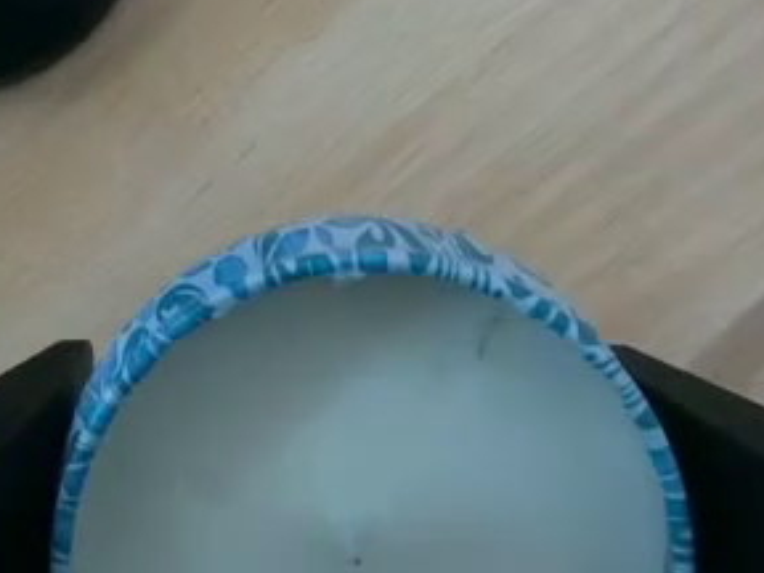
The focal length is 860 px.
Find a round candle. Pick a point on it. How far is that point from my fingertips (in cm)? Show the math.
Where the fingertips would meet: pixel (348, 379), depth ≈ 11.0 cm
Round candle: pixel (359, 468), depth ≈ 7.8 cm
Forward = object depth − fingertip depth = 7.8 − 11.0 = -3.2 cm
Right of the fingertips ≈ -0.2 cm
Down from the fingertips ≈ 0.3 cm
Distance = √(forward² + right² + down²) = √((-3.2)² + (-0.2)² + 0.3²) = 3.2 cm
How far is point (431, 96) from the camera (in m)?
0.162
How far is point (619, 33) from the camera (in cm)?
16.0
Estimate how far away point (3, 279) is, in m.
0.168
